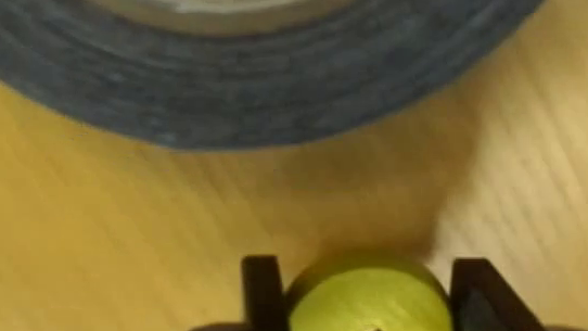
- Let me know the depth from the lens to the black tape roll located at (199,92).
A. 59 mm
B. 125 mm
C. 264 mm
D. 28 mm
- B
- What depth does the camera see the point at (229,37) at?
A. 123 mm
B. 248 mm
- A
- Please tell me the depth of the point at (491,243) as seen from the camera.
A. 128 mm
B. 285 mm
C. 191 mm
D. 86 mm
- C
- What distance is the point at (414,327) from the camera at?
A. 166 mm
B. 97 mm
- A
